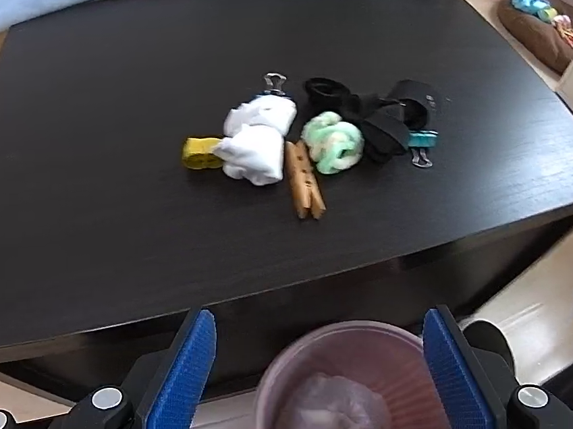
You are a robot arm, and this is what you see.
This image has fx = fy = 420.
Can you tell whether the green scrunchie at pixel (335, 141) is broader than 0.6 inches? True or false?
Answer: True.
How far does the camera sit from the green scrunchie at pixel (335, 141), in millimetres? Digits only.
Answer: 271
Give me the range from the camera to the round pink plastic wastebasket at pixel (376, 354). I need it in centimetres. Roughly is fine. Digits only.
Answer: 47
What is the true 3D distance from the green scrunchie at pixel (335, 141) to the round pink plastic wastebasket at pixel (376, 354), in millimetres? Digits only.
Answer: 295
